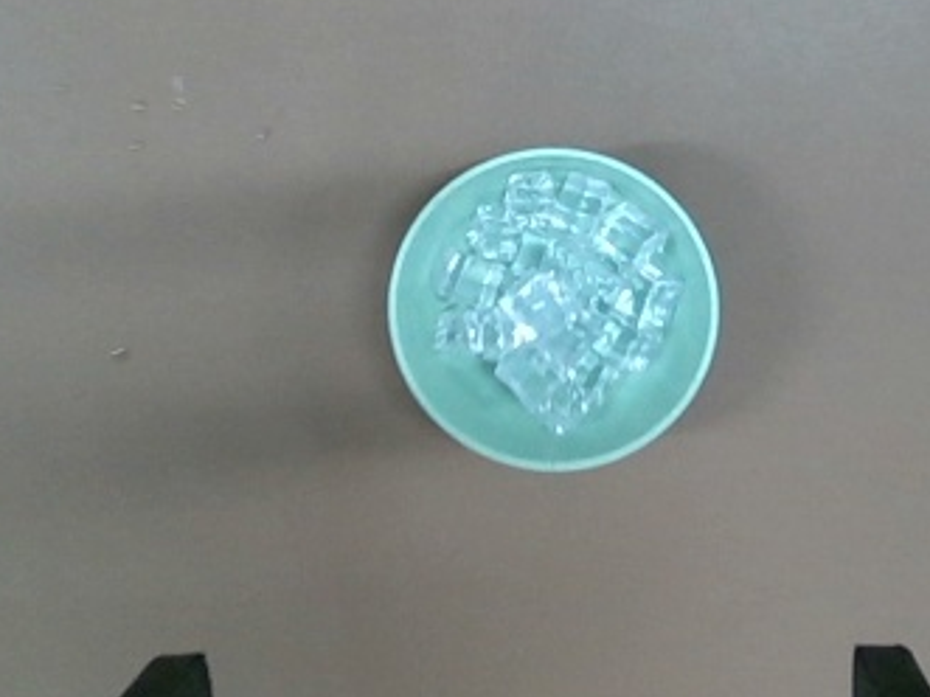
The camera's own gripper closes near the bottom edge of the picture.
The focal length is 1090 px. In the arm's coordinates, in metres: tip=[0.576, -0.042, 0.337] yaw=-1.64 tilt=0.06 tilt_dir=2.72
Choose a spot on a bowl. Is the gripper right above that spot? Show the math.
Bowl: pixel (459, 389)
Where the gripper would land: (586, 292)
Gap right in the picture ≈ -0.054 m
Gap up in the picture ≈ -0.039 m
Picture right, in the arm's axes = (cos(yaw), sin(yaw)) = (cos(-1.64), sin(-1.64)) = (-0.069, -0.998)
Picture up, in the arm's axes = (-sin(yaw), cos(yaw)) = (0.998, -0.069)
Move = gap right × picture right + gap up × picture up = -0.054 × (-0.069, -0.998) + (-0.039) × (0.998, -0.069) = (-0.035, 0.057) m
Target = tip + move = (0.576, -0.042) + (-0.035, 0.057) = (0.541, 0.015) m
Length of the move = √((-0.035)² + 0.057²) = 0.067 m
Lined up (within 0.02 m)? 0.067 ≥ 0.02, so no
